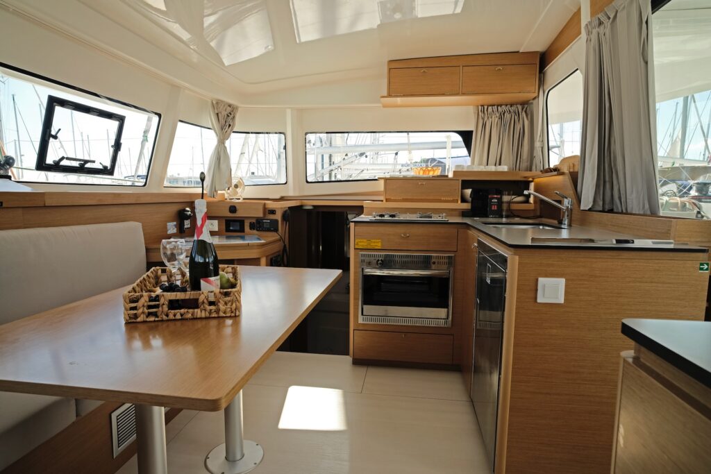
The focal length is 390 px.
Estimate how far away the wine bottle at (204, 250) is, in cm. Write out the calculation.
Edge pixels: (204, 199), (204, 291)
Real span ≈ 28.2 cm
Span in pixels = 291 - 199 = 92 px
Distance = focal length × real span / span in pixels = 390 × 28.2 / 92 = 119.5 cm
